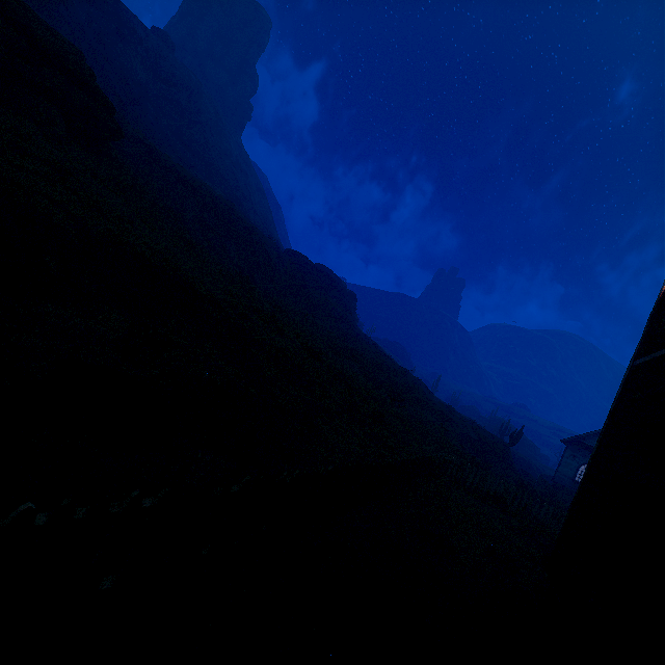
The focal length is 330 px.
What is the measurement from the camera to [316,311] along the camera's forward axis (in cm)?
3469

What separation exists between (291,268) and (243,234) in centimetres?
832

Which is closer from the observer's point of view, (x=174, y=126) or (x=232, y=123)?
(x=174, y=126)

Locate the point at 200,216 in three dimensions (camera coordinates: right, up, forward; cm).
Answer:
(-1018, 890, 2555)

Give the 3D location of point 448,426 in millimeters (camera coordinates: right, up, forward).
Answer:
(8820, -7159, 25312)

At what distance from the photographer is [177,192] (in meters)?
24.7

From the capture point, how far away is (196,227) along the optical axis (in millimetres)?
23891

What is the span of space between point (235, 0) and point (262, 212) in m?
38.7

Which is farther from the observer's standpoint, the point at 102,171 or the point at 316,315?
the point at 316,315

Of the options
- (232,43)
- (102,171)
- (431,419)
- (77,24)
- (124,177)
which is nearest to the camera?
(102,171)

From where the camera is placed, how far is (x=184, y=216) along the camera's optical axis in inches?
907

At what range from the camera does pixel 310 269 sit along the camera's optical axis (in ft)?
145

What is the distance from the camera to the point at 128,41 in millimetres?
34688

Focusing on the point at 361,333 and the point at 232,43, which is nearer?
the point at 361,333

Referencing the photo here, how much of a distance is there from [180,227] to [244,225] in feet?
41.8

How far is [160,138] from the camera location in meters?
35.9

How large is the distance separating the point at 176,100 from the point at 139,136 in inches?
883

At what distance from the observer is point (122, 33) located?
33.8 metres

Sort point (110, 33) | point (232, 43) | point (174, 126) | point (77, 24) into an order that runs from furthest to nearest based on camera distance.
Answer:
1. point (232, 43)
2. point (174, 126)
3. point (110, 33)
4. point (77, 24)

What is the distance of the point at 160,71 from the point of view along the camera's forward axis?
40875mm

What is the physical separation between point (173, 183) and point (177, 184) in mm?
558

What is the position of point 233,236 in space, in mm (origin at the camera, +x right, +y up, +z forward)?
(-8645, 8374, 28969)

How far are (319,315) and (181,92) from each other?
36.0 meters
